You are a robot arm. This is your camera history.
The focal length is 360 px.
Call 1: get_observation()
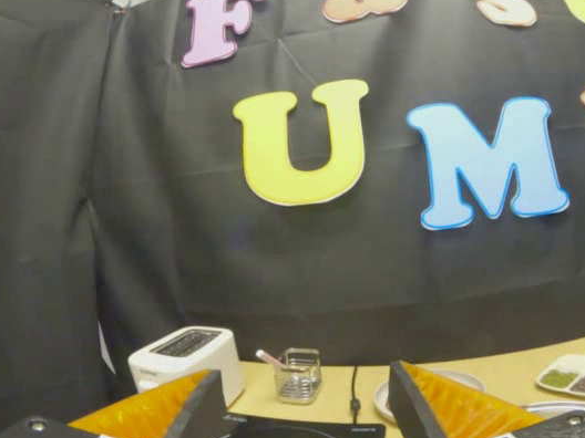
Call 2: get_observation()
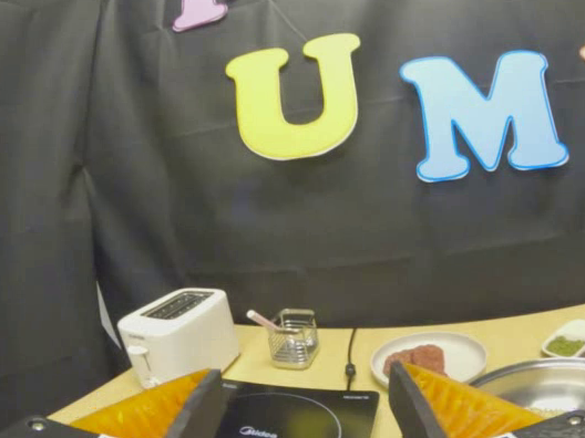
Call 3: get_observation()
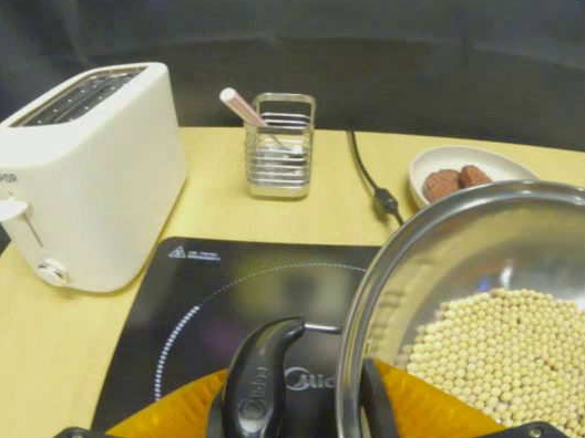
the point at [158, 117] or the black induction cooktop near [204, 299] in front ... the black induction cooktop near [204, 299]
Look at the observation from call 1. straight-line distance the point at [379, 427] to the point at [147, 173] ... 907 millimetres
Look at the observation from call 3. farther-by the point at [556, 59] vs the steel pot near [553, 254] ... 237 millimetres
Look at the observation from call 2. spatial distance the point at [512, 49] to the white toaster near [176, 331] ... 984 millimetres
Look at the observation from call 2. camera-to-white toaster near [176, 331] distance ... 532 millimetres
